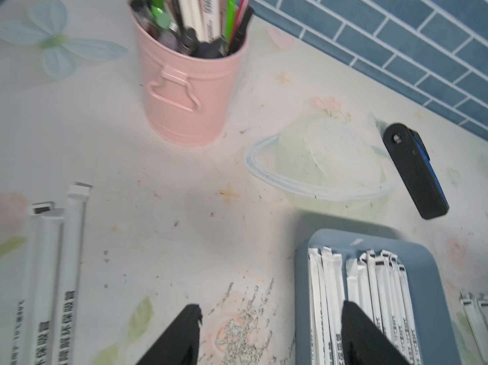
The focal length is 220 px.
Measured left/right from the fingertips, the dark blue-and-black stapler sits 239mm to the right.
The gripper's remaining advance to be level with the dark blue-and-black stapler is 273mm.
